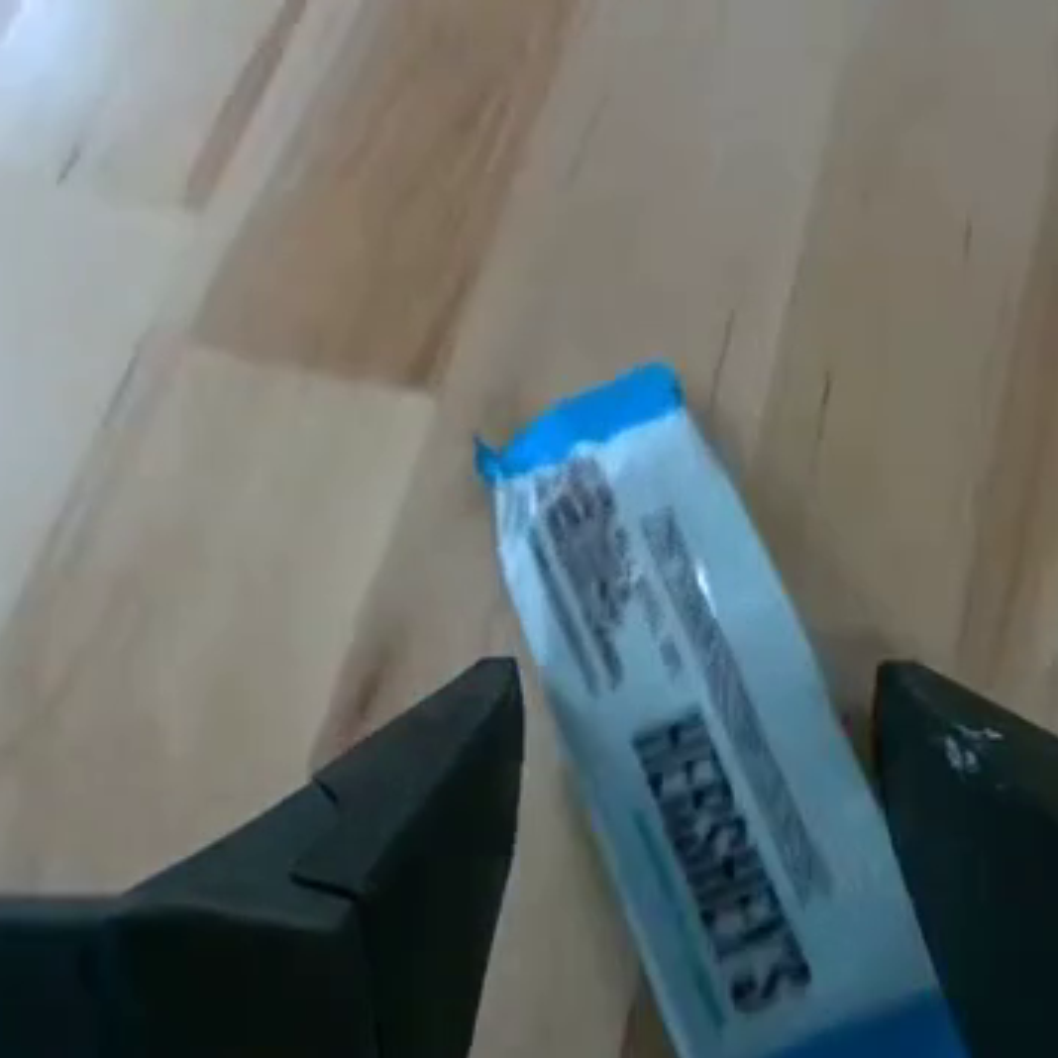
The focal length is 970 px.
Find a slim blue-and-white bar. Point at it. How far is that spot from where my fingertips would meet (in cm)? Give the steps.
Where the fingertips would meet: at (710, 711), depth ≈ 11.0 cm
Slim blue-and-white bar: at (676, 747), depth ≈ 10.5 cm
Forward = object depth - fingertip depth = 10.5 - 11.0 = -0.5 cm
Right of the fingertips ≈ -0.4 cm
Down from the fingertips ≈ 0.3 cm
Distance = sqrt(forward^2 + right^2 + down^2) = sqrt((-0.5)^2 + (-0.4)^2 + 0.3^2) = 0.7 cm
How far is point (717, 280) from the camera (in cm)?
13.9
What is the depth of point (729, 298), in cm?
13.8
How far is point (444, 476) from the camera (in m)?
0.129
